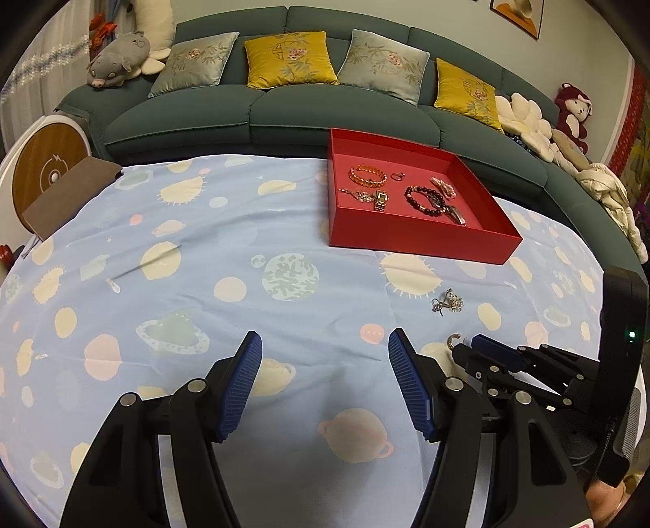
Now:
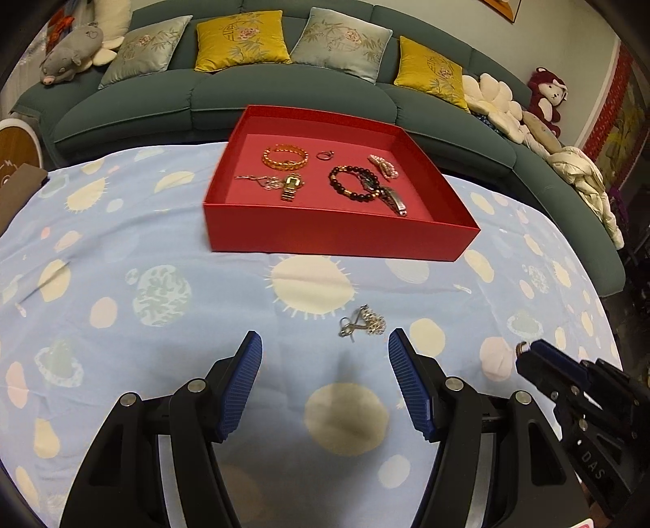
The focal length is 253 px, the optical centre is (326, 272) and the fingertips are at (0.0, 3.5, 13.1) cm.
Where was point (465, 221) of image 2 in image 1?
[510, 232]
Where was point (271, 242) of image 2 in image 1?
[376, 241]
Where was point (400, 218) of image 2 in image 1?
[464, 227]
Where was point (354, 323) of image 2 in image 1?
[442, 302]
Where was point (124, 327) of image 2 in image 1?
[255, 301]
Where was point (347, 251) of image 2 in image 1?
[428, 252]
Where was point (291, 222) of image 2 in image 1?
[392, 226]
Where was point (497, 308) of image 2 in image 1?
[536, 302]
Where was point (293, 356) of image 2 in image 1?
[404, 324]
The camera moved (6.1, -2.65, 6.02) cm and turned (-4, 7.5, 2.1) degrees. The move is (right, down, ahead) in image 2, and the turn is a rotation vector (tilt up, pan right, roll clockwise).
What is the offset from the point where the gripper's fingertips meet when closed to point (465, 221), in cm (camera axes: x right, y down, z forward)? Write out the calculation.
Match in image 1: (510, 232)
Lens distortion: too large to triangulate
Depth by eye ≈ 22.2 cm
Right of the camera ≈ 13.9 cm
Down from the camera ≈ -5.1 cm
From the fingertips = (right, down, depth) - fingertips = (13.9, -5.1, 22.2) - (0.0, 3.5, 13.1) = (13.9, -8.6, 9.1) cm
Between the fingers? no
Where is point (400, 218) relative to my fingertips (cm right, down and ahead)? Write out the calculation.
Match in image 1: (464, 227)
Lens distortion: too large to triangulate
Depth by eye ≈ 18.2 cm
Right of the camera ≈ 5.6 cm
Down from the camera ≈ -4.1 cm
From the fingertips = (right, down, depth) - fingertips = (5.6, -4.1, 18.2) - (0.0, 3.5, 13.1) = (5.6, -7.6, 5.1) cm
Between the fingers? no
